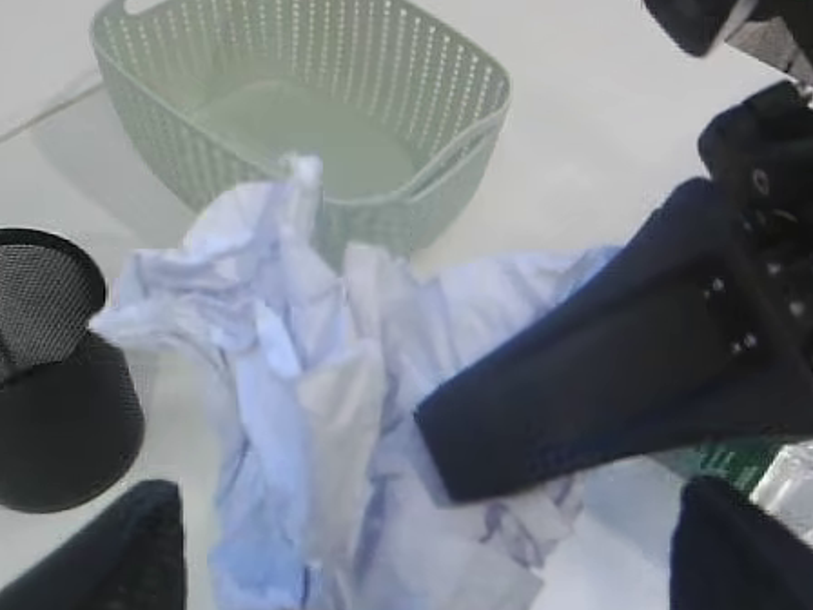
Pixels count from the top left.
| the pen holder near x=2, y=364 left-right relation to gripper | left |
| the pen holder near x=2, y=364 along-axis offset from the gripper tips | 0.28 metres |
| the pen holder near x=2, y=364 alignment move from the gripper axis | 0.20 metres left, then 0.10 metres down |
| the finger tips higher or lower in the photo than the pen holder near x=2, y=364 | lower |
